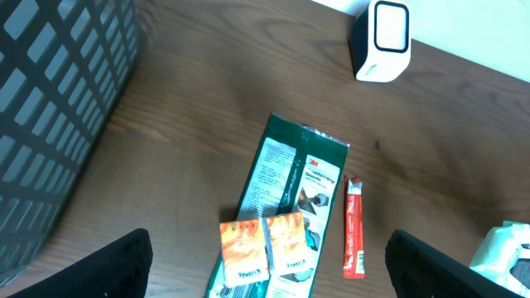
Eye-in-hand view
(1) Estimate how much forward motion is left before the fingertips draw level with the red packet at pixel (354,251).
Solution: 22.1 cm.
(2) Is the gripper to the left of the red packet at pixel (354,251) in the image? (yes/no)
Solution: Yes.
